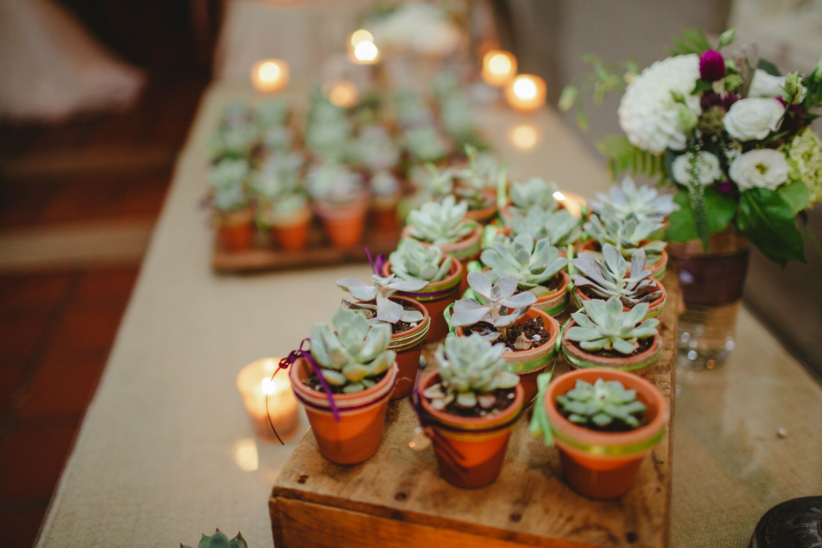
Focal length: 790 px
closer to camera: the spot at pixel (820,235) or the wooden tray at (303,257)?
the spot at pixel (820,235)
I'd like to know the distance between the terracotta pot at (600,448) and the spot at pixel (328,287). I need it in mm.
approx. 531 mm
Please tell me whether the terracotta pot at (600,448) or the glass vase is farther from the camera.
the glass vase
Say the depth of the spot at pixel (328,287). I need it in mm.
approx. 922 mm
